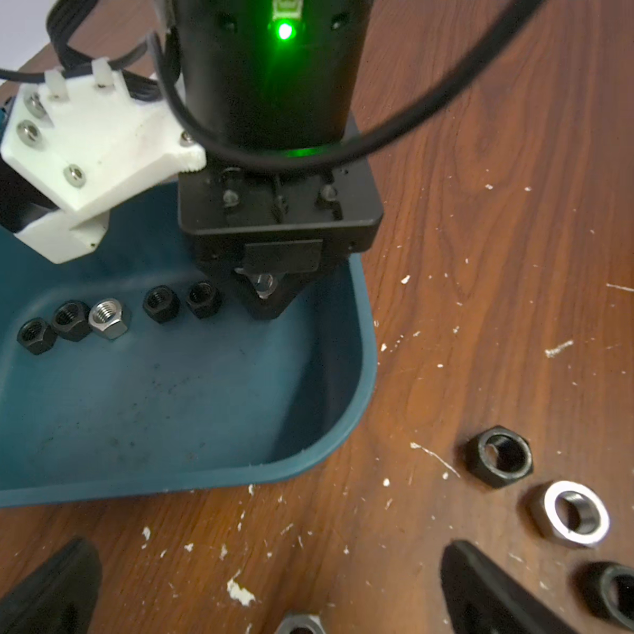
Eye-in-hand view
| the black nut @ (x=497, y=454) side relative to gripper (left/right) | right |
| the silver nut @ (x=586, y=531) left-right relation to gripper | right |
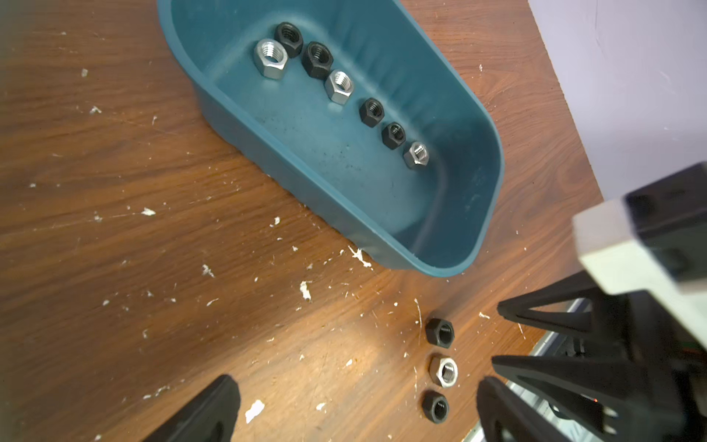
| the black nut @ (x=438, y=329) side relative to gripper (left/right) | right |
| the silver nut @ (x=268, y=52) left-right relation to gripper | left |
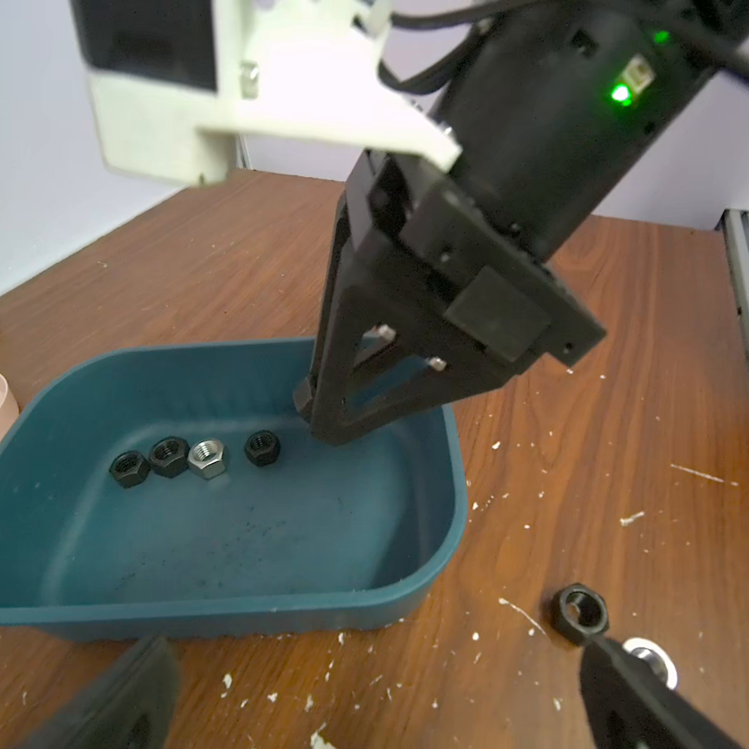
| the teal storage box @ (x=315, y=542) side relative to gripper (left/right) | left |
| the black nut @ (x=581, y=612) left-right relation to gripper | right |
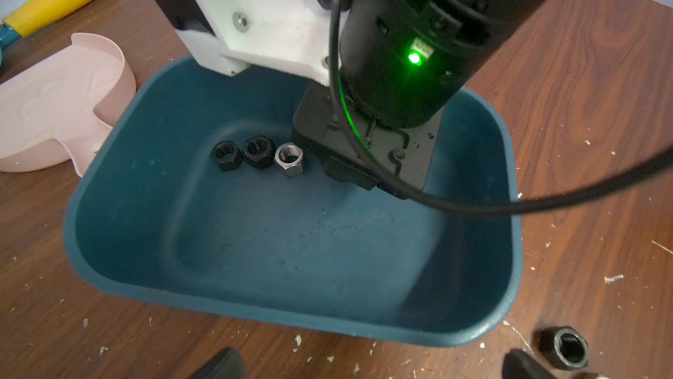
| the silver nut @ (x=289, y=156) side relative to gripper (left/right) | left |
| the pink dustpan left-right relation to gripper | left |
